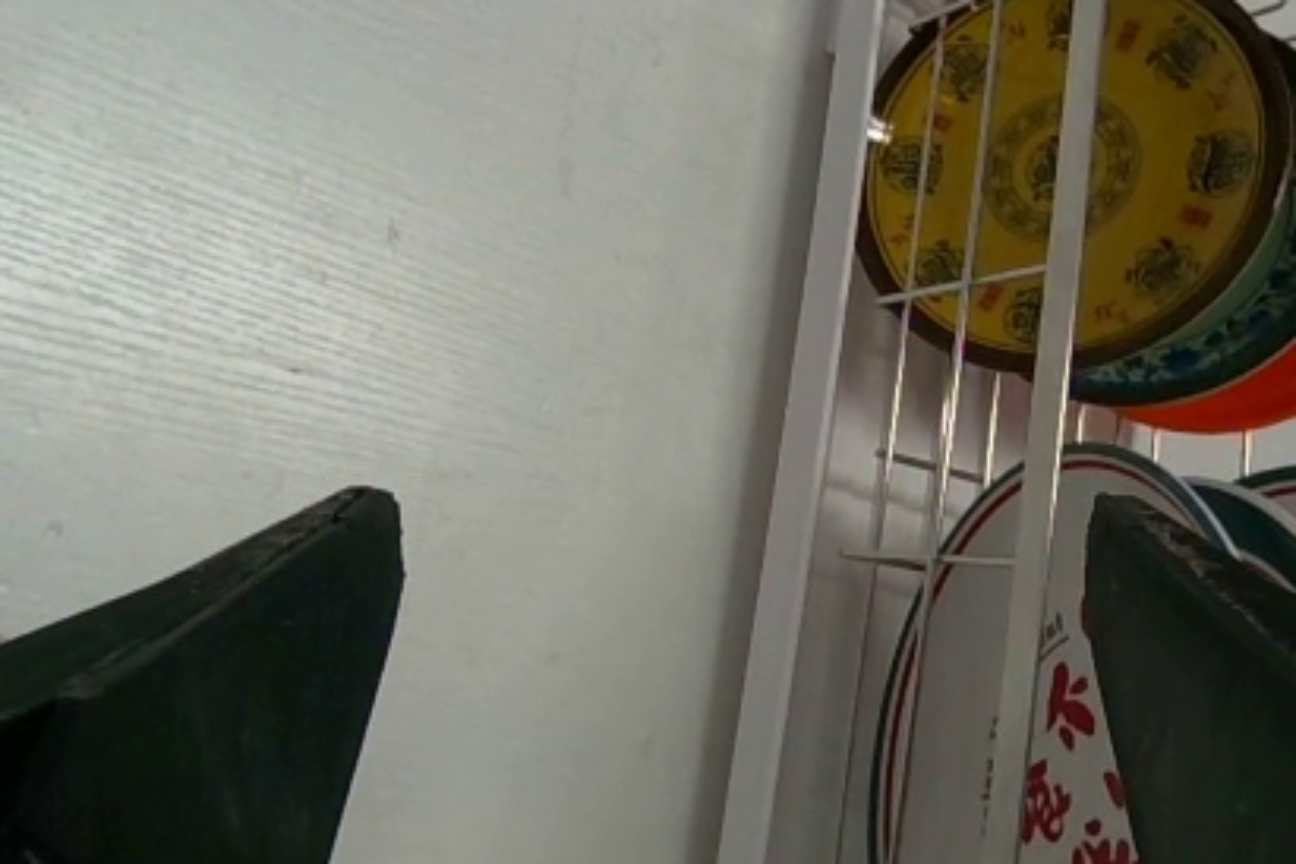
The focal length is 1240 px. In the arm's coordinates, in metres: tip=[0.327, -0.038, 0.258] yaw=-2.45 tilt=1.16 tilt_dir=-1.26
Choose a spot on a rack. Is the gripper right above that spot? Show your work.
Rack: pixel (1089, 86)
Where the gripper would land: (184, 533)
Gap right in the picture ~ 0.200 m
Gap up in the picture ~ 0.132 m
Picture right, in the arm's axes = (cos(yaw), sin(yaw)) = (cos(-2.45), sin(-2.45)) = (-0.770, -0.638)
Picture up, in the arm's axes = (-sin(yaw), cos(yaw)) = (0.638, -0.770)
Move = gap right * picture right + gap up * picture up = 0.200 * (-0.770, -0.638) + 0.132 * (0.638, -0.770) = (-0.070, -0.229) m
New position = tip + move = (0.327, -0.038) + (-0.070, -0.229) = (0.257, -0.267) m
Length of the move = sqrt((-0.070)**2 + (-0.229)**2) = 0.239 m
Lined up (within 0.02 m)? 0.239 >= 0.02, so no
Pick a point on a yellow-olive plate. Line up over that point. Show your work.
Yellow-olive plate: pixel (1161, 156)
Where the gripper would land: (184, 533)
Gap right in the picture ~ 0.261 m
Gap up in the picture ~ 0.127 m
Picture right, in the arm's axes = (cos(yaw), sin(yaw)) = (cos(-2.45), sin(-2.45)) = (-0.770, -0.638)
Picture up, in the arm's axes = (-sin(yaw), cos(yaw)) = (0.638, -0.770)
Move = gap right * picture right + gap up * picture up = 0.261 * (-0.770, -0.638) + 0.127 * (0.638, -0.770) = (-0.120, -0.264) m
New position = tip + move = (0.327, -0.038) + (-0.120, -0.264) = (0.207, -0.302) m
Length of the move = sqrt((-0.120)**2 + (-0.264)**2) = 0.290 m
Lined up already (within 0.02 m)? 0.290 >= 0.02, so no
